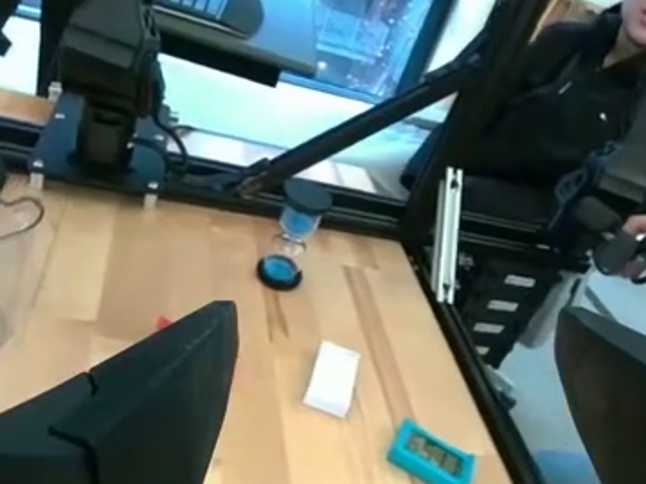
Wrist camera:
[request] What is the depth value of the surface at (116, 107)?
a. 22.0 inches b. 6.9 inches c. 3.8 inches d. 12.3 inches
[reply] a
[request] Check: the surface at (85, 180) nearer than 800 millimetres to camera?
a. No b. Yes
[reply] b
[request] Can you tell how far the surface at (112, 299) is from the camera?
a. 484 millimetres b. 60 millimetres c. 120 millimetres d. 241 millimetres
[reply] a
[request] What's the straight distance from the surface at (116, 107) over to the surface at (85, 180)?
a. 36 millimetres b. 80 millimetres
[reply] b
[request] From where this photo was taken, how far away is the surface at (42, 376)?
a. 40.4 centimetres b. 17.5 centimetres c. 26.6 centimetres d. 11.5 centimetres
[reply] a
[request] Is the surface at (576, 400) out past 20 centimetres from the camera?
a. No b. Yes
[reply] a
